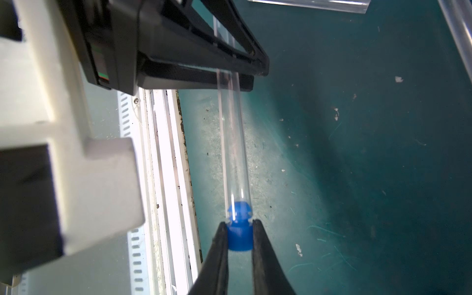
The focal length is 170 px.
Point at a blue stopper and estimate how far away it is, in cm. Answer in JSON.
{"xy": [240, 228], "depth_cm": 8.7}
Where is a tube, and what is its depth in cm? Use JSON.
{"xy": [238, 209], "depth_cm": 9.2}
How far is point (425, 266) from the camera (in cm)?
14.0
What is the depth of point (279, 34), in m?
0.214
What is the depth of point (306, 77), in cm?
19.6
